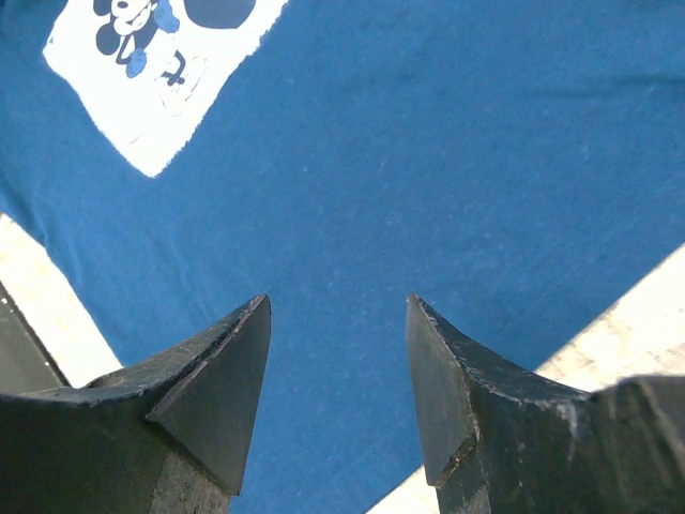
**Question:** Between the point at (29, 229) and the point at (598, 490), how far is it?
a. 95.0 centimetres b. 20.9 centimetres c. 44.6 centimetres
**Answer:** c

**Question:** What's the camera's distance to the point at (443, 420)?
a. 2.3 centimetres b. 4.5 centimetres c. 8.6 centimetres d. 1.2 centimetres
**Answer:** c

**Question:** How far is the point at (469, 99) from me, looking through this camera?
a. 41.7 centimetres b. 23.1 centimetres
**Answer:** b

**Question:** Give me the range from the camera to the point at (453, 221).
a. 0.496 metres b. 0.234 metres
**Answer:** b

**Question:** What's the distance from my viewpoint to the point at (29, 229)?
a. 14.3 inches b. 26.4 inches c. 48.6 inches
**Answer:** a

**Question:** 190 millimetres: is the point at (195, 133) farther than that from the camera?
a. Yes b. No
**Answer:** a

